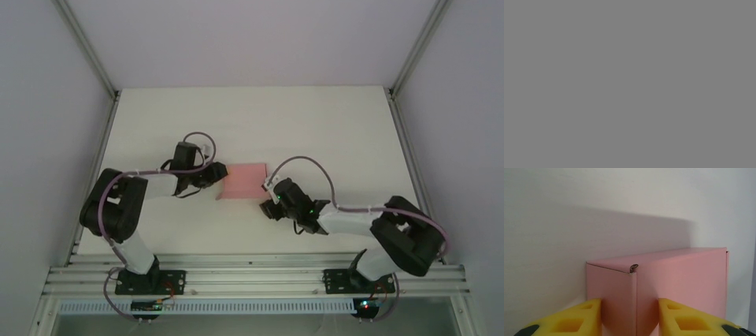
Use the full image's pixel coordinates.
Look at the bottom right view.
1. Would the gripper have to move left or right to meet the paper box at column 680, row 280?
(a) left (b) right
b
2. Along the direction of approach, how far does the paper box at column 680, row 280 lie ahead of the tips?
17 millimeters
